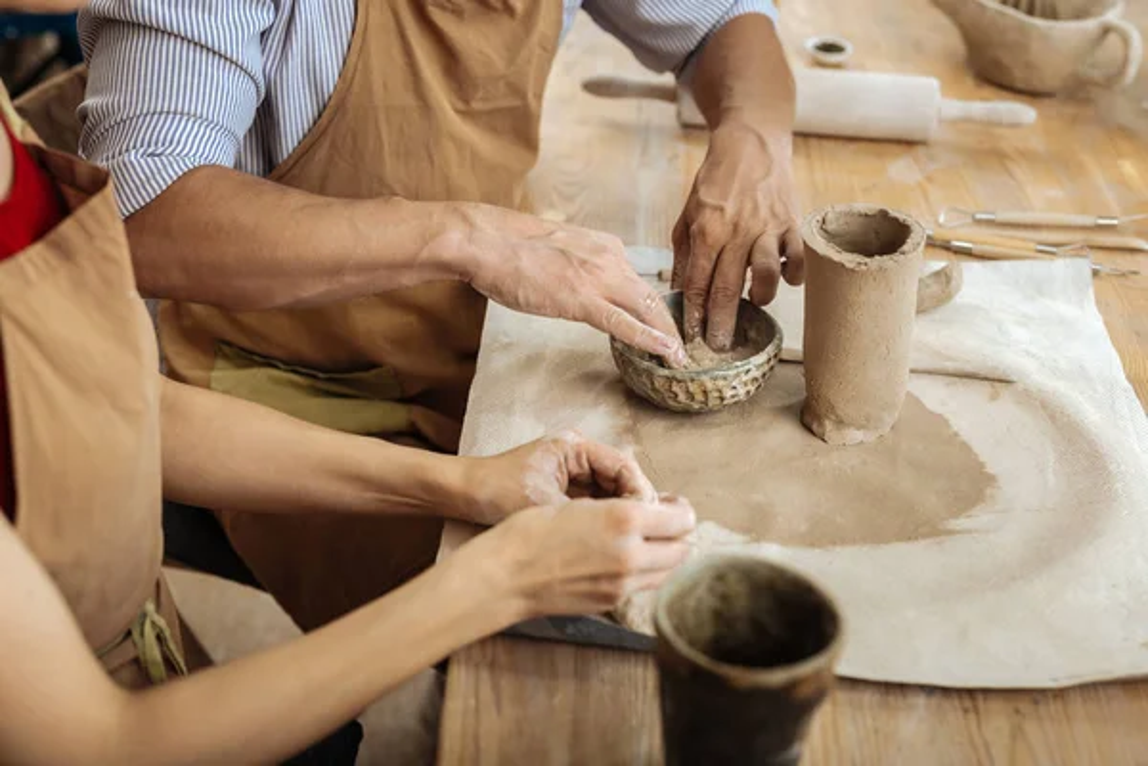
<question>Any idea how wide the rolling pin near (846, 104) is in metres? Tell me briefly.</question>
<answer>It's about 0.06 metres across.</answer>
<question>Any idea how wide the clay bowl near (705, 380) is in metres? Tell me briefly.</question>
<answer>It's about 0.11 metres across.</answer>
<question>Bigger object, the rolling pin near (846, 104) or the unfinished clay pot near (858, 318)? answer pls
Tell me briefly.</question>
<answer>The rolling pin, I'd say.</answer>
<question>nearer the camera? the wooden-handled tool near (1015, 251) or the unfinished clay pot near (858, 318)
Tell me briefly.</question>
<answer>The unfinished clay pot is closer to the camera.</answer>
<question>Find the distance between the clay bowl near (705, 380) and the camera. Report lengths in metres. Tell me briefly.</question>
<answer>1.23 metres, roughly.</answer>
